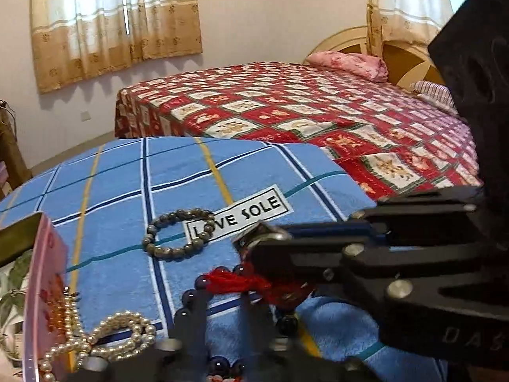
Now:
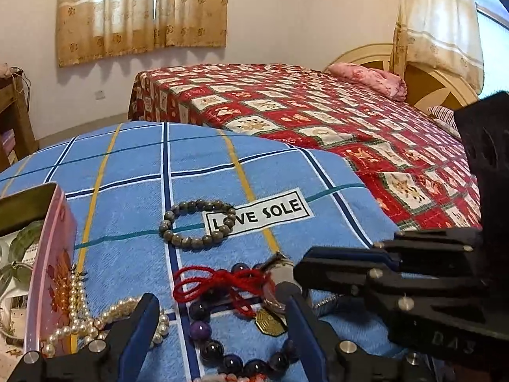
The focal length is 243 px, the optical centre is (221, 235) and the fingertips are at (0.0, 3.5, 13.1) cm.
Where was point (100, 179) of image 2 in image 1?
[86, 203]
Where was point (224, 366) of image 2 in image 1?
[212, 369]
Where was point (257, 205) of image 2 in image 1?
[236, 207]
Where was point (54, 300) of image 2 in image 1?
[51, 322]
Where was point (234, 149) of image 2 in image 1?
[211, 155]
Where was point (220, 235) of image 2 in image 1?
[200, 242]
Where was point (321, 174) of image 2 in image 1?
[297, 167]
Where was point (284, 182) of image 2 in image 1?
[261, 180]
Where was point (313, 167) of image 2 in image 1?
[289, 162]
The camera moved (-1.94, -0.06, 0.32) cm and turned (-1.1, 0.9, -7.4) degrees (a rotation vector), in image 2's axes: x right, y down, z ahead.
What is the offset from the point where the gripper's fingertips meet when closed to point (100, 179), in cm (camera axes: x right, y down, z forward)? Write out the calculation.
Match in image 1: (86, 203)
Lens distortion: too large to triangulate
Depth ~ 24.7 cm
Right of the camera ~ -13.7 cm
Down from the camera ~ -6.3 cm
Offset = (right, down, depth) - fingertips = (-13.7, -6.3, 24.7) - (0.0, 3.5, 13.1) = (-13.7, -9.8, 11.6) cm
Would the fingertips close on that exact spot? no
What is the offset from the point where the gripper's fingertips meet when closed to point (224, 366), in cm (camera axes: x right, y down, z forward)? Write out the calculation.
Match in image 1: (212, 369)
Lens distortion: too large to triangulate
Depth ~ 12.0 cm
Right of the camera ~ 0.2 cm
Down from the camera ~ 7.3 cm
Offset = (right, down, depth) - fingertips = (0.2, 7.3, 12.0) - (0.0, 3.5, 13.1) = (0.2, 3.8, -1.1) cm
Would the fingertips close on that exact spot? no
